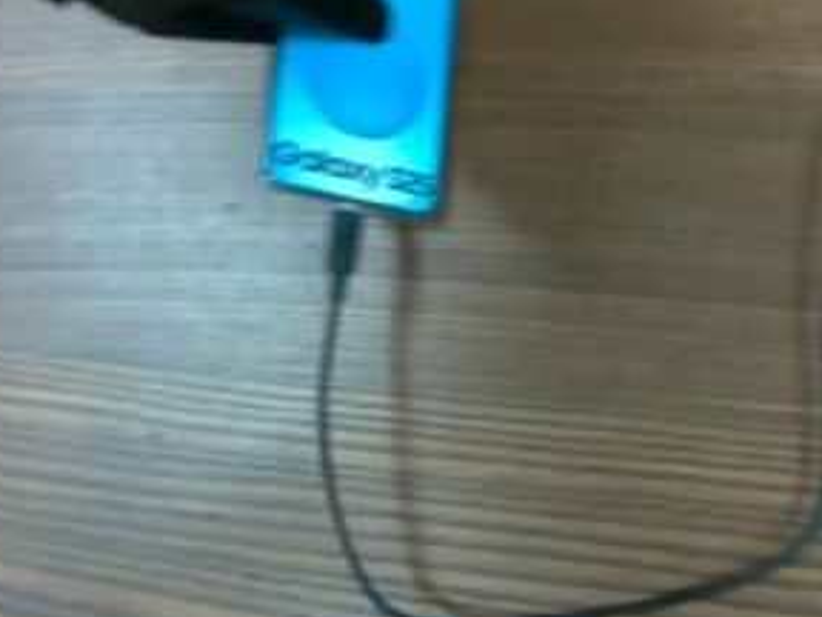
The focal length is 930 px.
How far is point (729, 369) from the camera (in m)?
0.346
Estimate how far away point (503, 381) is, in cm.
36.4
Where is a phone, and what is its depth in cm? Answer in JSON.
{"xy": [358, 124], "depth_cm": 35.1}
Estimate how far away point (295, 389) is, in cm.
38.1
